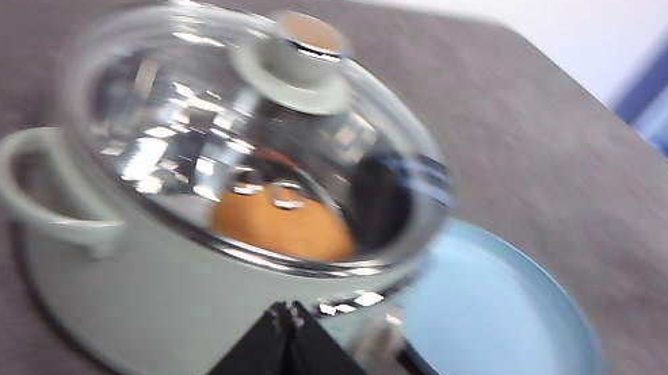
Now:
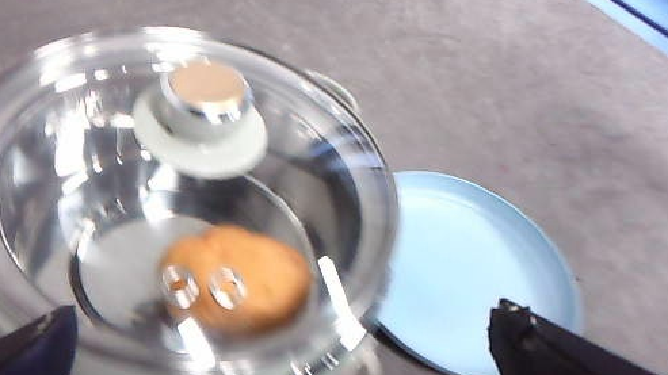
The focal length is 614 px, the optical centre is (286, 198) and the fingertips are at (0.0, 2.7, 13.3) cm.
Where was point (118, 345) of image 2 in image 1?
[178, 212]
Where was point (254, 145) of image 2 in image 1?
[334, 99]
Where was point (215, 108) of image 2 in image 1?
[313, 48]
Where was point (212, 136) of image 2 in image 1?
[301, 77]
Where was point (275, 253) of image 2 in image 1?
[324, 215]
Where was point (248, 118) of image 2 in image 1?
[334, 78]
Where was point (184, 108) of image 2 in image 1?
[287, 40]
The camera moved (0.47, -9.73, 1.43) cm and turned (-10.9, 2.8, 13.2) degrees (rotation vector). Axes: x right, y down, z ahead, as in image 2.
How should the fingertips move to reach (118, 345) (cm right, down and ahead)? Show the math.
Same point in image 1: (178, 212)
Lens distortion: small
Without the rotation = (178, 212) rotated by (10.9, -2.8, -13.2) degrees = (138, 123)
Disparity in y = 123 - 345 = -222 px
Pixels from centre = 123 - 198 = -75 px
Depth = (focal length * move down - pixels from centre * move ahead) / disparity = (614 * (-9.73) - (-75) * 1.43) / (-222) = (-5974.22 - (-107.25)) / (-222) = -5866.97 / (-222) = 26.4 cm
Right of the camera = (x - centre x) * depth / focal length = (118 - 286) * 26.4 / 614 = -7.2 cm
Down from the camera = (y - centre y) * depth / focal length = (345 - 198) * 26.4 / 614 = 6.3 cm
From the fingertips = (right, down, depth) - fingertips = (-7.2, 6.3, 26.4) - (0.0, 2.7, 13.3) = (-7.2, 3.6, 13.1) cm
Between the fingers? no
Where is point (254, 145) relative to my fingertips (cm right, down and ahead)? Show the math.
Same point in image 1: (334, 99)
Lens distortion: small
Without the rotation = (334, 99) rotated by (10.9, -2.8, -13.2) degrees = (267, -30)
Disparity in y = -30 - 145 = -175 px
Pixels from centre = -30 - 198 = -228 px
Depth = (focal length * move down - pixels from centre * move ahead) / disparity = (614 * (-9.73) - (-228) * 1.43) / (-175) = (-5974.22 - (-326.04)) / (-175) = -5648.18 / (-175) = 32.3 cm
Right of the camera = (x - centre x) * depth / focal length = (254 - 286) * 32.3 / 614 = -1.7 cm
Down from the camera = (y - centre y) * depth / focal length = (145 - 198) * 32.3 / 614 = -2.8 cm
From the fingertips = (right, down, depth) - fingertips = (-1.7, -2.8, 32.3) - (0.0, 2.7, 13.3) = (-1.7, -5.5, 19.0) cm
Between the fingers? no
